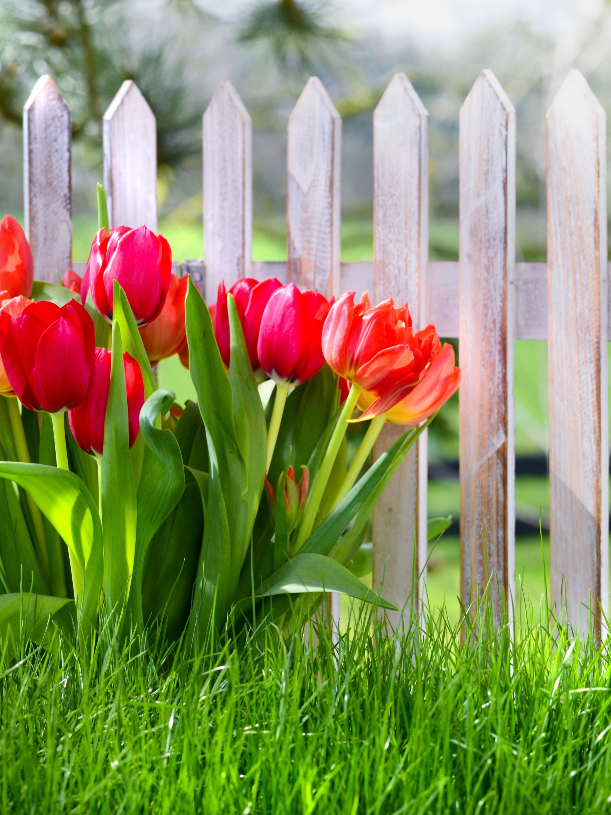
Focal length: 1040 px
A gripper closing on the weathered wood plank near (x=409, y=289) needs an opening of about 0.045m.
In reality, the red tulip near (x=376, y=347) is 0.057m wide.
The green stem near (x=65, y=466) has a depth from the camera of 0.622m.
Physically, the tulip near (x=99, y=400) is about 0.061m in length.
